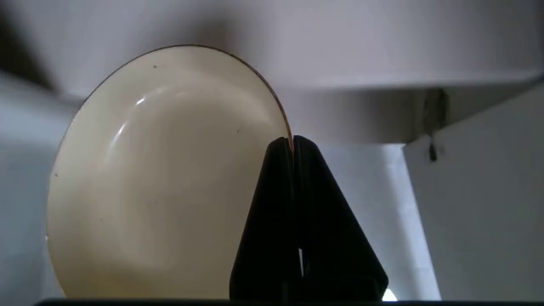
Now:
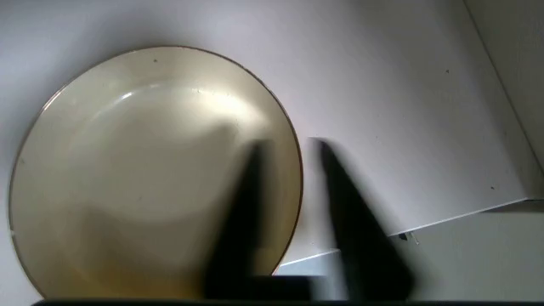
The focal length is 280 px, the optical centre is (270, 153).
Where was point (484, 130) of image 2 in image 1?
[528, 23]
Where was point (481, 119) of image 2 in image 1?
[528, 14]
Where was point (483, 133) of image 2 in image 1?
[525, 26]
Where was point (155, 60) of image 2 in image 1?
moved
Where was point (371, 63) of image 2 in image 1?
out of view
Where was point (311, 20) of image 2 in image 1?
out of view
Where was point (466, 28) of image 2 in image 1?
out of view
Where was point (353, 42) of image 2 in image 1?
out of view
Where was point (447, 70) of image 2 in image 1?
out of view
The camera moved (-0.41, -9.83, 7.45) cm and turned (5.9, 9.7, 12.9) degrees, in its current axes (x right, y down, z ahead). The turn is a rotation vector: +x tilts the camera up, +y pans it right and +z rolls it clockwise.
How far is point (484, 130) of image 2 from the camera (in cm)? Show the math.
Match in image 1: (528, 23)
Lens distortion: small
With the camera's turn undone = (528, 23) rotated by (-5.9, -9.7, -12.9) degrees = (417, 28)
Disparity in y = 28 - 130 = -102 px
Pixels from centre = 28 - 153 = -125 px
Depth = (focal length * move down - pixels from centre * move ahead) / disparity = (280 * (-9.83) - (-125) * 7.45) / (-102) = (-2752.4 - (-931.25)) / (-102) = -1821.15 / (-102) = 17.9 cm
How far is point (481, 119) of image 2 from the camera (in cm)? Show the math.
Match in image 1: (528, 14)
Lens distortion: small
With the camera's turn undone = (528, 14) rotated by (-5.9, -9.7, -12.9) degrees = (415, 21)
Disparity in y = 21 - 119 = -98 px
Pixels from centre = 21 - 153 = -132 px
Depth = (focal length * move down - pixels from centre * move ahead) / disparity = (280 * (-9.83) - (-132) * 7.45) / (-98) = (-2752.4 - (-983.4)) / (-98) = -1769 / (-98) = 18.1 cm
